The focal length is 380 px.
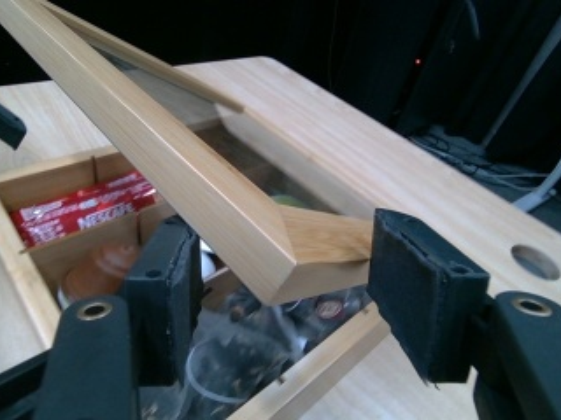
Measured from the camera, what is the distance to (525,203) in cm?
174.1

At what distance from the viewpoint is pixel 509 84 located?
1940mm

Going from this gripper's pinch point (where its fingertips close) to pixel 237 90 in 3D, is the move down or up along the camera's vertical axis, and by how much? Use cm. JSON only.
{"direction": "up", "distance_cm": 19.2}

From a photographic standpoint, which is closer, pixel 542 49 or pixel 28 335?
pixel 28 335

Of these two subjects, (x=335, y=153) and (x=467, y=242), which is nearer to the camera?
(x=467, y=242)

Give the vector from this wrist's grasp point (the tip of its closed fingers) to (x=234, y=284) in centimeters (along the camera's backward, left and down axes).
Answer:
(-12.1, 3.0, 3.9)

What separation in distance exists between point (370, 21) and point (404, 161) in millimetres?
1233

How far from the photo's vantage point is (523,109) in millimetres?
1919

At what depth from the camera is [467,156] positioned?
2042 mm

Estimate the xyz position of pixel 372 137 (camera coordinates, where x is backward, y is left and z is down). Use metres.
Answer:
(-0.561, -0.132, -0.105)

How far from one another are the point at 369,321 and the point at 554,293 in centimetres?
27.6

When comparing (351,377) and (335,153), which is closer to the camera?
(351,377)

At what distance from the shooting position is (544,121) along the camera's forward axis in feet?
6.26

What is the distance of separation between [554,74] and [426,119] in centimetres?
54.9

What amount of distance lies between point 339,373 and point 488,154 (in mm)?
2157

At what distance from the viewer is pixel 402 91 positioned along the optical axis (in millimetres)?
1697

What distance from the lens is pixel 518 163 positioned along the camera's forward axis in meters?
2.06

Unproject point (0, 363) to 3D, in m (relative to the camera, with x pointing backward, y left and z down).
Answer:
(-0.222, 0.173, 0.095)

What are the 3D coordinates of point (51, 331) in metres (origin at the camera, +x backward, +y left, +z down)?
(-0.173, 0.109, 0.058)

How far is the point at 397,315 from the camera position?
86mm

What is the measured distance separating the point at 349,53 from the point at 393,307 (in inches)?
67.37

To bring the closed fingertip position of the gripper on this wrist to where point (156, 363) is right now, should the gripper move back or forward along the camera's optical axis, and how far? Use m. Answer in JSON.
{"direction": "back", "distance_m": 0.042}

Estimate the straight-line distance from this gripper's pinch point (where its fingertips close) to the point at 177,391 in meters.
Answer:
0.12

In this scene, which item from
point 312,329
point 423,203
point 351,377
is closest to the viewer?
point 312,329

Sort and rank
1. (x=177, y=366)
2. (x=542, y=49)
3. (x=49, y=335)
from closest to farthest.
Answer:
(x=177, y=366) → (x=49, y=335) → (x=542, y=49)

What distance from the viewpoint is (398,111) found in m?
1.78

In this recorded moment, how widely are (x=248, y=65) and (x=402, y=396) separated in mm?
575
